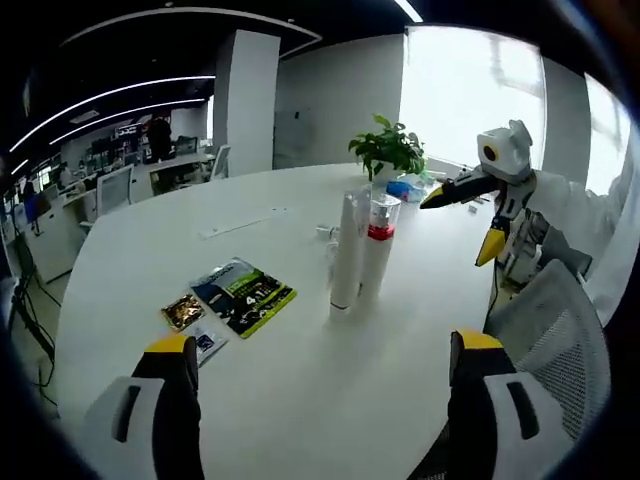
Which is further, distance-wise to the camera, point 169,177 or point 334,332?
point 169,177

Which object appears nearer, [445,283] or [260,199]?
[445,283]

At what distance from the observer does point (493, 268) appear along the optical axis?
0.421 meters

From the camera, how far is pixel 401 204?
781 millimetres

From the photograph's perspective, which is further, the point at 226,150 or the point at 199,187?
the point at 226,150

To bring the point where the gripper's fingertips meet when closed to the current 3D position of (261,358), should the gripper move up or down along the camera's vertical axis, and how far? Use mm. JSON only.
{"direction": "down", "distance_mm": 94}

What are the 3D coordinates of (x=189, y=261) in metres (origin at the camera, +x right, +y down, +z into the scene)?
(-0.279, 0.045, 0.374)

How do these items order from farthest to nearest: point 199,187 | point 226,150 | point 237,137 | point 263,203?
point 237,137, point 226,150, point 199,187, point 263,203

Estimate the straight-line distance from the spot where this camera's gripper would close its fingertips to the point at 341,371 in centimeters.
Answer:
14.2

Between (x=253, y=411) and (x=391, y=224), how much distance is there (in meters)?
0.279

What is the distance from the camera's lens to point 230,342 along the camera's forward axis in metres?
0.235

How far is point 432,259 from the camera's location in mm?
446

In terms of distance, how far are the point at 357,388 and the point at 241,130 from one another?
9.649 feet

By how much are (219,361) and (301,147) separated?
11.403ft

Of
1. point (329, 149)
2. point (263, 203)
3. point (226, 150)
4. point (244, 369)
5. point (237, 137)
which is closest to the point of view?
point (244, 369)

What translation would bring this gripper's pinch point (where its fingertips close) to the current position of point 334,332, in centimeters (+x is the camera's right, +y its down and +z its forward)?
(1.7, 7.5, 14.5)

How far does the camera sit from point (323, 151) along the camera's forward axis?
300.7 centimetres

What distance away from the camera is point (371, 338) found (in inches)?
10.28

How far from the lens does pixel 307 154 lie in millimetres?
3224

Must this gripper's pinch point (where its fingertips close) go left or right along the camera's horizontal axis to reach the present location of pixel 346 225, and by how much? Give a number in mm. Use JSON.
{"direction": "right", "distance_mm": 25}

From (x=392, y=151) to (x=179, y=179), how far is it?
305.2 cm

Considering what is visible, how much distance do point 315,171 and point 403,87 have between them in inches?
74.95

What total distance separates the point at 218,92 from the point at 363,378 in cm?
332.5

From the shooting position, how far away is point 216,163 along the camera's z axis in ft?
5.155

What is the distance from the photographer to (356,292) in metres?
0.273

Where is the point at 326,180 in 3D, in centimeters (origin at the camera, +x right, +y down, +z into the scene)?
(1.2, -29.2, 101.4)

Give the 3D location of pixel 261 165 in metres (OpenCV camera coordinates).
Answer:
(-0.899, -1.072, 2.828)
